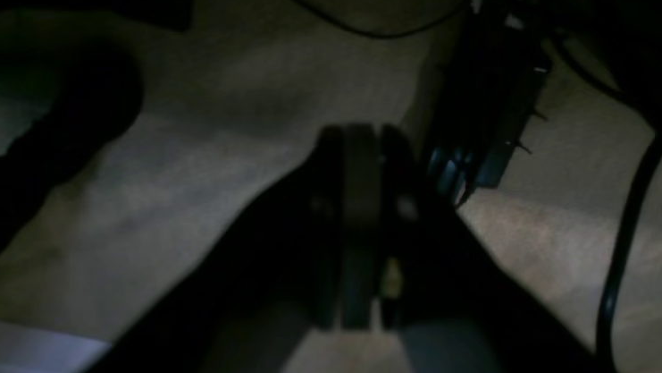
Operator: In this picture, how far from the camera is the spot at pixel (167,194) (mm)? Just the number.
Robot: 874
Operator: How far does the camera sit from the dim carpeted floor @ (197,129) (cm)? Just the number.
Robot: 79.8
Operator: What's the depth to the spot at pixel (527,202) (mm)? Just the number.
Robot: 820
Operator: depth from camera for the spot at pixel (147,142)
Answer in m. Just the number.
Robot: 0.821
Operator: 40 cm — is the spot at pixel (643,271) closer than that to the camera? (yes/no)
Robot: no
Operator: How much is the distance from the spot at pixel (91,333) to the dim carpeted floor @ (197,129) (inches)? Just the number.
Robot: 23.9
